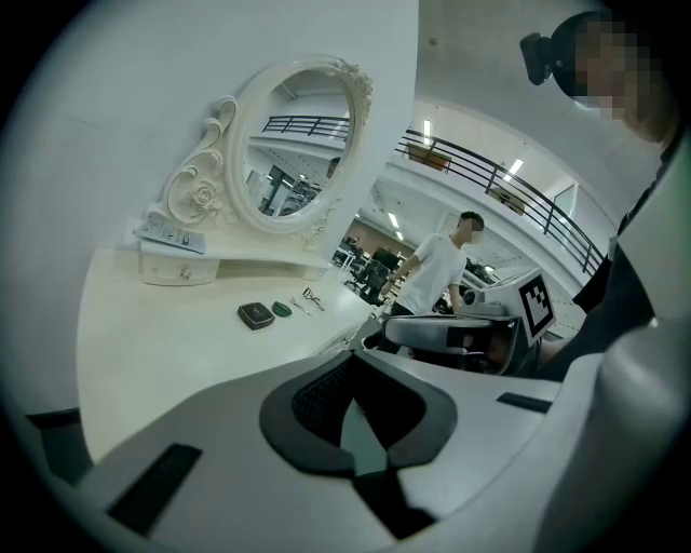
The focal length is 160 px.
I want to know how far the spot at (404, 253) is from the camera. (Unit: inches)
175.7 in, roughly.
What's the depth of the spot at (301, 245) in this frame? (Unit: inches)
29.1 in, roughly.
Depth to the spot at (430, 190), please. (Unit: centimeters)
That's 247.3 cm.
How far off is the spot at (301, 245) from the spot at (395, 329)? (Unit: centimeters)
I get 67.3 cm.
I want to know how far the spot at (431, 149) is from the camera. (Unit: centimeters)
The depth is 256.8 cm.
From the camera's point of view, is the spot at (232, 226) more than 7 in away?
yes
